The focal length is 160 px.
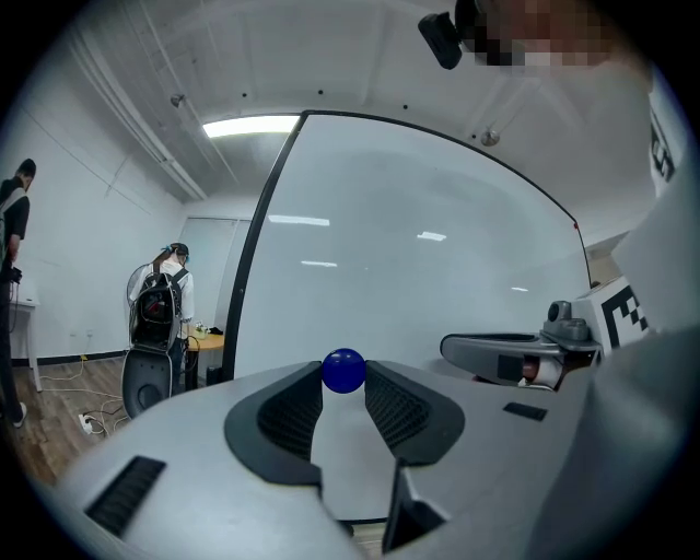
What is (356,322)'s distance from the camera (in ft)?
0.71

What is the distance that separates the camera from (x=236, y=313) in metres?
0.21

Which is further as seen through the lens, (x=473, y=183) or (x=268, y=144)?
(x=268, y=144)

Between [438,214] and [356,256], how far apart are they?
0.17 meters

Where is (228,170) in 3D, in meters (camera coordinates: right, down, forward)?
(-1.974, -1.785, 2.036)

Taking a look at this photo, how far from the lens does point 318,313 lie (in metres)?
0.22

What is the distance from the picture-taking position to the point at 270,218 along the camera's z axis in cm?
24.0

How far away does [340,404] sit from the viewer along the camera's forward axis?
185 millimetres

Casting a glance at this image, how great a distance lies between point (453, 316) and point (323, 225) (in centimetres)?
24.3

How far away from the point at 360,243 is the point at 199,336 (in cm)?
209.9

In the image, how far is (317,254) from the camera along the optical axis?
233 mm

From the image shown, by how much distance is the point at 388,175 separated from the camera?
0.27 meters

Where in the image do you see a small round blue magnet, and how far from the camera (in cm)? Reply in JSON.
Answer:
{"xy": [343, 370], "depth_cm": 11.0}

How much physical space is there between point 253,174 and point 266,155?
1.441 feet

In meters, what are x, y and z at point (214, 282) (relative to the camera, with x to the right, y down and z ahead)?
(-1.878, 0.045, 1.938)

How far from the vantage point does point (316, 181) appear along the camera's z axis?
260 millimetres

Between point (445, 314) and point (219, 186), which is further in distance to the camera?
point (219, 186)

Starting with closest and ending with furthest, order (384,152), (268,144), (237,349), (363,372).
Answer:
1. (363,372)
2. (237,349)
3. (384,152)
4. (268,144)
